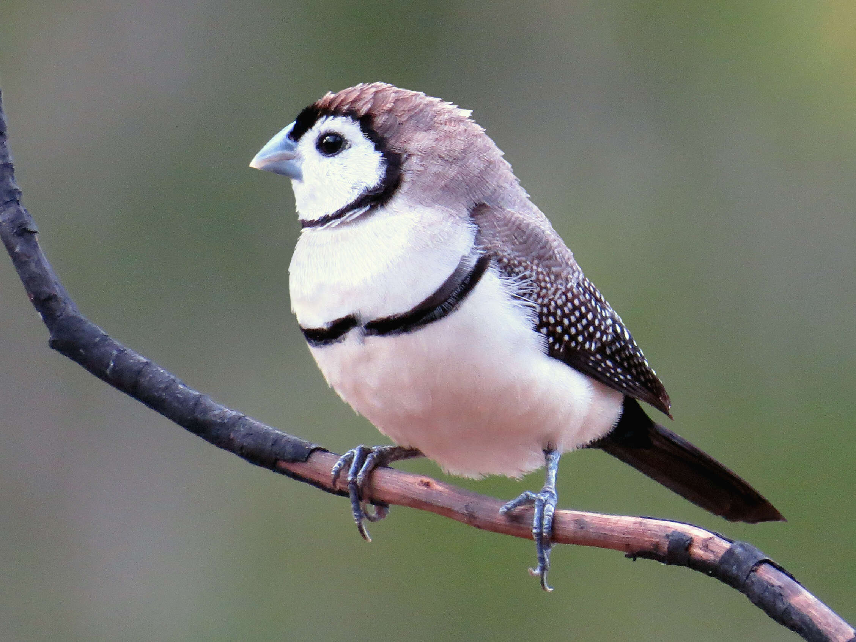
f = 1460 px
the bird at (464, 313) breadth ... 0.047 m.
